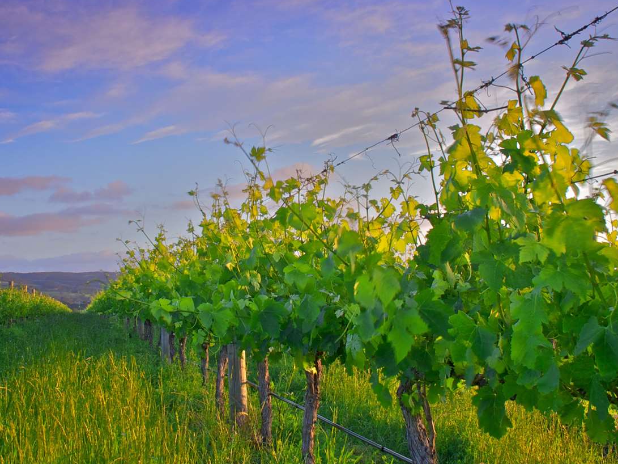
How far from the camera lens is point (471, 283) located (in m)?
2.96

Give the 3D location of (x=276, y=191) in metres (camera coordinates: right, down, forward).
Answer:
(-0.22, -0.28, 3.91)

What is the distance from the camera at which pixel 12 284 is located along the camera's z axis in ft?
86.9

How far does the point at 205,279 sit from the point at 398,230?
9.67 ft

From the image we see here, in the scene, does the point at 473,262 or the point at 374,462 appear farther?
the point at 374,462

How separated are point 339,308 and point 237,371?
11.9 ft

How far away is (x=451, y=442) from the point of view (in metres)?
6.50

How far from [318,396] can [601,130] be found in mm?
3516

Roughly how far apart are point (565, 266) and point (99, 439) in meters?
4.73

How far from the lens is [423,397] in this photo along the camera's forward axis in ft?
11.7

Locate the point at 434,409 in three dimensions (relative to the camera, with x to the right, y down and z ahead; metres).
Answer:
(1.53, 2.16, 7.30)

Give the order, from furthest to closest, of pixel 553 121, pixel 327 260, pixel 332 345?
1. pixel 332 345
2. pixel 327 260
3. pixel 553 121

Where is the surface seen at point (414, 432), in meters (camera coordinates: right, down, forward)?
(0.65, 1.24, 3.69)

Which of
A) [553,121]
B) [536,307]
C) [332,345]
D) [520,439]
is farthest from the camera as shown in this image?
[520,439]

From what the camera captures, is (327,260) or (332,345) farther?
(332,345)

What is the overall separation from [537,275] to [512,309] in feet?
0.50

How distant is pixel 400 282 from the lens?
2.43 metres

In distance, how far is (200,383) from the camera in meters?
9.16

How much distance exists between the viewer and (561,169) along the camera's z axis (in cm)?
222

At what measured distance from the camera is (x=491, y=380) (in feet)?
8.32

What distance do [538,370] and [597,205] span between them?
24.4 inches

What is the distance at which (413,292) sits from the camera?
2.59m

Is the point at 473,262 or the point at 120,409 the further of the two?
the point at 120,409
